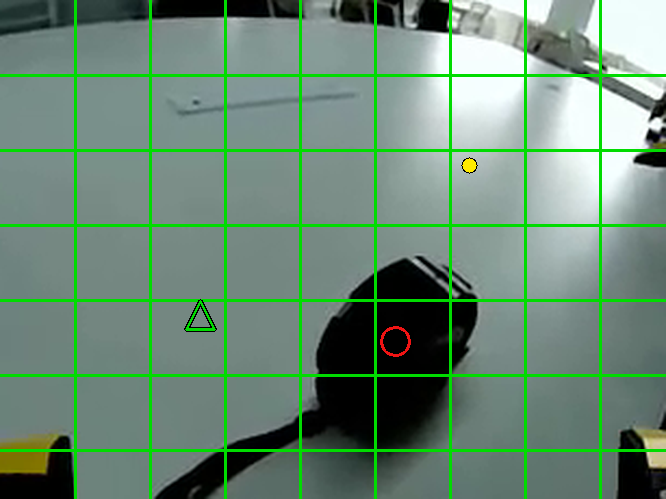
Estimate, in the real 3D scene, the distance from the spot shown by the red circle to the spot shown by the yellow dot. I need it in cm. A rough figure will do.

~42 centimeters

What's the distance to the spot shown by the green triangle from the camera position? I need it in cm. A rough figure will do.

~29 centimeters

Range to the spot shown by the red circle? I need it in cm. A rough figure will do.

~21 centimeters

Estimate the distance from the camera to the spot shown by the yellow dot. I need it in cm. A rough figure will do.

~57 centimeters

